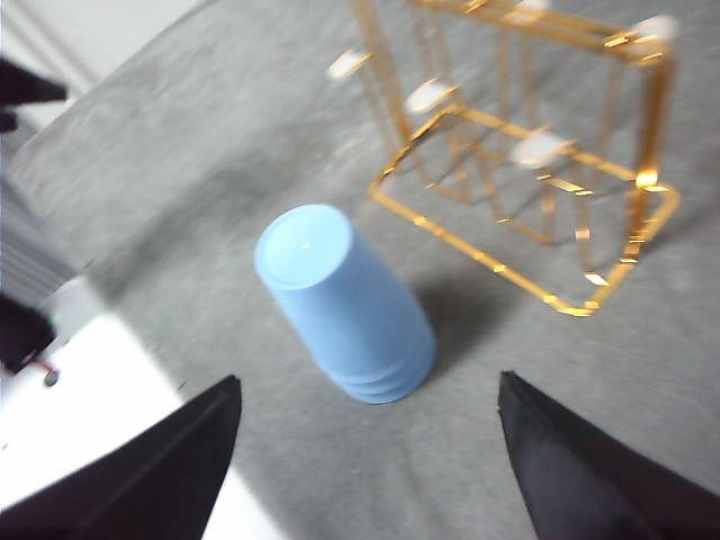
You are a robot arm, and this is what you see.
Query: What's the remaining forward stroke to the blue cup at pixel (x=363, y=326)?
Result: 16.5 centimeters
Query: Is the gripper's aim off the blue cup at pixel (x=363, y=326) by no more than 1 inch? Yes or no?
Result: no
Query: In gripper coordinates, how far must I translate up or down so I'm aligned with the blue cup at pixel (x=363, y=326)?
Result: down 7.0 centimeters
